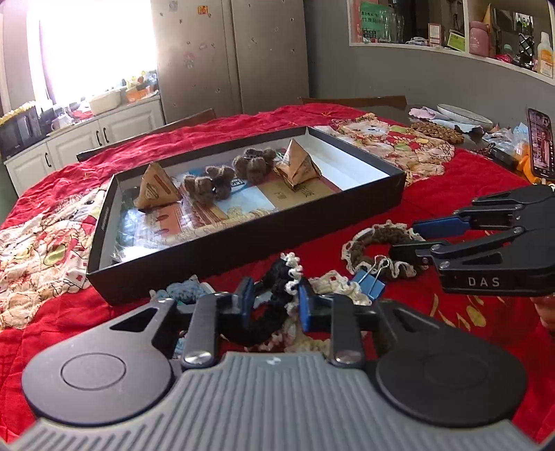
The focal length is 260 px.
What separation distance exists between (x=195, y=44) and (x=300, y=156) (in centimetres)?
127.3

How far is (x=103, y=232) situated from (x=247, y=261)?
15.5 centimetres

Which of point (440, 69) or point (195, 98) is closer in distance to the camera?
point (440, 69)

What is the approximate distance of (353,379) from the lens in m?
0.051

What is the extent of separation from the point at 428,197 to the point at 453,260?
17.8cm

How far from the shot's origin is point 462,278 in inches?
4.74

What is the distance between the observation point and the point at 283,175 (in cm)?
31.3

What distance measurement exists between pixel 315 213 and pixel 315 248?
1.28 inches

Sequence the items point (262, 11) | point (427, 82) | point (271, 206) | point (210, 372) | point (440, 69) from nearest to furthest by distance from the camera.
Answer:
point (210, 372), point (271, 206), point (440, 69), point (427, 82), point (262, 11)

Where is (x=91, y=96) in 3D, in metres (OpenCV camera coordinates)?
(-1.380, -0.929, 1.402)

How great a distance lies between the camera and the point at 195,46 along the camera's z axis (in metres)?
1.109

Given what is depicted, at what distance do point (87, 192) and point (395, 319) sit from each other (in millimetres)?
487

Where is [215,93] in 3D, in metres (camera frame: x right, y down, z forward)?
(-0.336, -0.718, 1.304)

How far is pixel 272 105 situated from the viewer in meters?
1.479

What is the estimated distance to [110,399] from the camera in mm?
38

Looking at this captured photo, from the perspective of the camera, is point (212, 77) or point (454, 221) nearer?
point (454, 221)

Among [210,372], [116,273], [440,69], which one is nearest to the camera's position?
[210,372]

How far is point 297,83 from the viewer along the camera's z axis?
1472 millimetres

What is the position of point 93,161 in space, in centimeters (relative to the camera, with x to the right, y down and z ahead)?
(-43.3, -14.2, 49.2)

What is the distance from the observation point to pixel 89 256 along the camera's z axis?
0.175m

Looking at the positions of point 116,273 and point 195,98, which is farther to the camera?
point 195,98

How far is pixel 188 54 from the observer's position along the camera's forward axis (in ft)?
3.685

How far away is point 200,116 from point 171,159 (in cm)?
44.2
